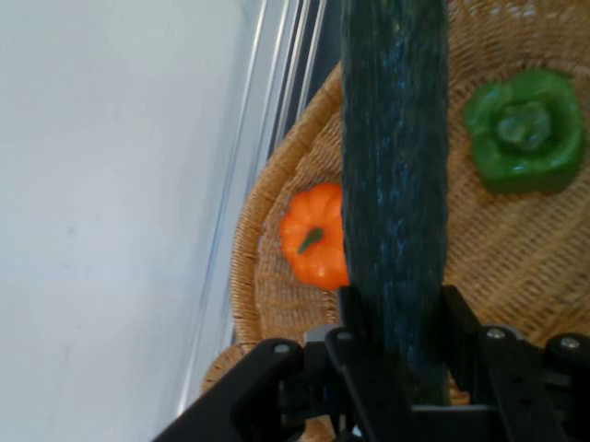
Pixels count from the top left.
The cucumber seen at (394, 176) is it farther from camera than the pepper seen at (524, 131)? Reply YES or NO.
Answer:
NO
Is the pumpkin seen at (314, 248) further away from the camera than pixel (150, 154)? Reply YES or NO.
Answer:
NO
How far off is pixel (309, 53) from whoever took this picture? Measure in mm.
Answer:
556 mm from the camera.
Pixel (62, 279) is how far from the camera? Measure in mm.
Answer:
Around 492 mm.
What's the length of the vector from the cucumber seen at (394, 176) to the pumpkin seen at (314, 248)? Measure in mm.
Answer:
Close to 277 mm.
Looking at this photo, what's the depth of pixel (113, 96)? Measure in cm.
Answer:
It's roughly 50 cm from the lens.
